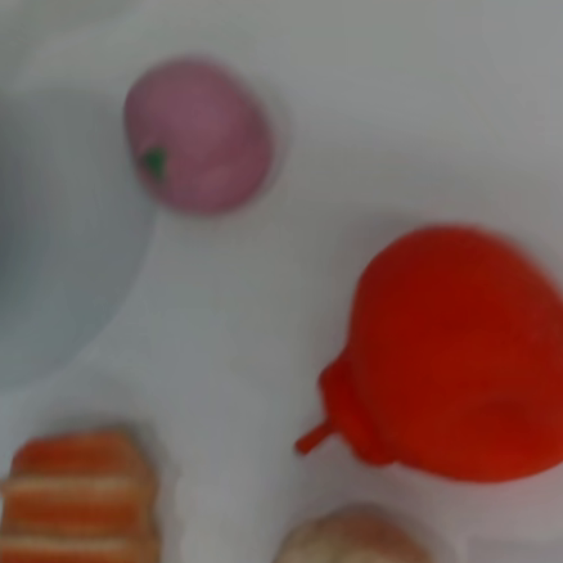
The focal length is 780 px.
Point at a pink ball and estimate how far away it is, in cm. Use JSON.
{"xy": [201, 140], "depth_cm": 29.3}
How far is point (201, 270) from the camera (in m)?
0.325
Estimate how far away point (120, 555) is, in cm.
26.0
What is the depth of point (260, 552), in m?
0.283
